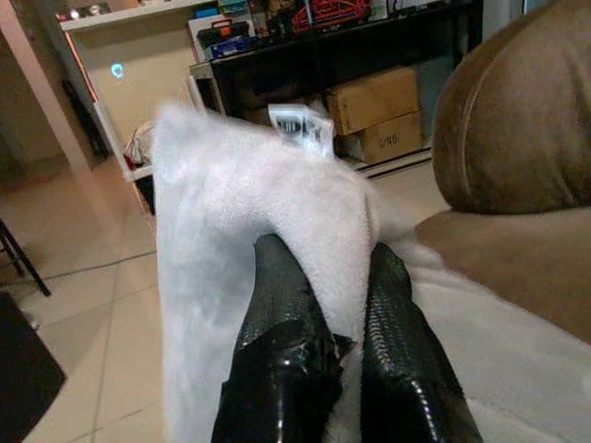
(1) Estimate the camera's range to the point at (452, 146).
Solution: The point at (452, 146) sits about 23.8 inches away.
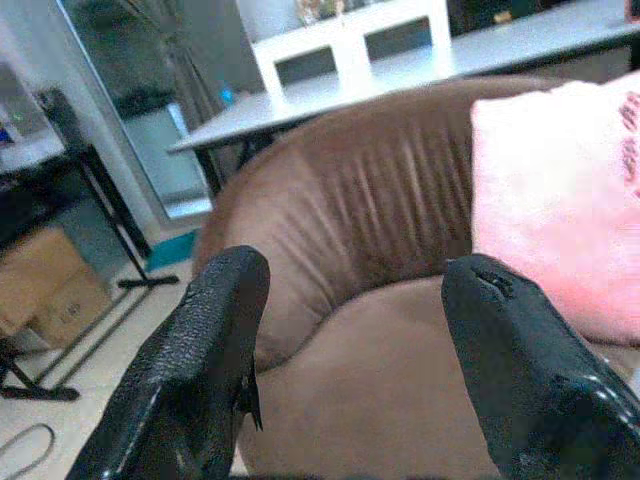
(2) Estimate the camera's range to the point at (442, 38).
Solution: The point at (442, 38) sits about 57.7 inches away.
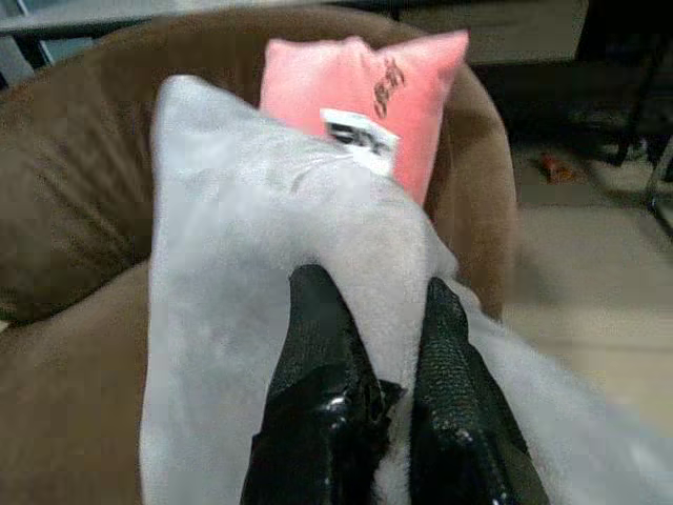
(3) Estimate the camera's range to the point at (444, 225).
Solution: The point at (444, 225) sits about 19.6 inches away.
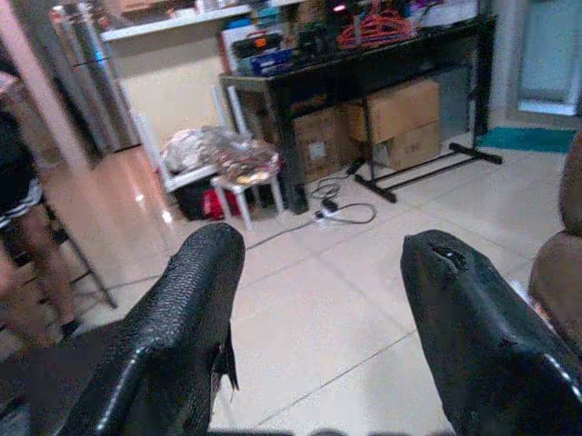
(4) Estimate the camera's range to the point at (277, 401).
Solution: The point at (277, 401) sits about 40.3 inches away.
